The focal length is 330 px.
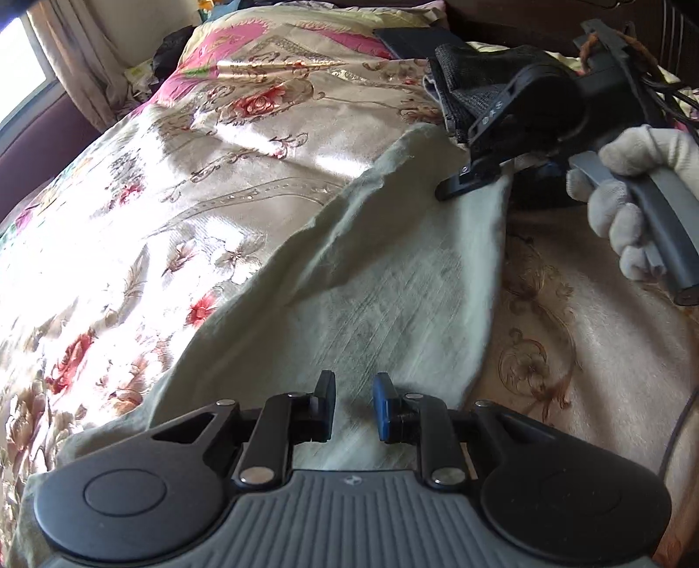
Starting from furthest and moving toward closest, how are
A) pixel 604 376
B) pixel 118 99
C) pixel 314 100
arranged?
pixel 118 99 > pixel 314 100 > pixel 604 376

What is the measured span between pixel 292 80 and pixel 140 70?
1644 mm

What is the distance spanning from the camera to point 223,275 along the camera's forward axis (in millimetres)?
234

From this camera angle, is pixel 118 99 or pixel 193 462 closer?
pixel 193 462

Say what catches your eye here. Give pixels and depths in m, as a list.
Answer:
- bed (183,187): 0.354 m
- pants (358,279): 0.187 m

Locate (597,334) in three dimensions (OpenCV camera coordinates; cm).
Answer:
(15.1, 2.0, 15.7)

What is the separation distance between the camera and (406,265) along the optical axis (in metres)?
0.187

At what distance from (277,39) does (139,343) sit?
0.627m

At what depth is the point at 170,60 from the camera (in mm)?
887

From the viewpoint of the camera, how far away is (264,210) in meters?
0.269

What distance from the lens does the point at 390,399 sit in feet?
0.348

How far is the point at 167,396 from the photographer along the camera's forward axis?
0.505 ft

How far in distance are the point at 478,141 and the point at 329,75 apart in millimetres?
356

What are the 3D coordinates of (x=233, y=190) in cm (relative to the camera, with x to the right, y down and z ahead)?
(-12.5, -11.8, 31.3)

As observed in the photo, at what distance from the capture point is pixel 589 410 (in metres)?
0.135

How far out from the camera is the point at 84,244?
338mm

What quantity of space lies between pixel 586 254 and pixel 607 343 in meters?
0.072

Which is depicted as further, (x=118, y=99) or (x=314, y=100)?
(x=118, y=99)
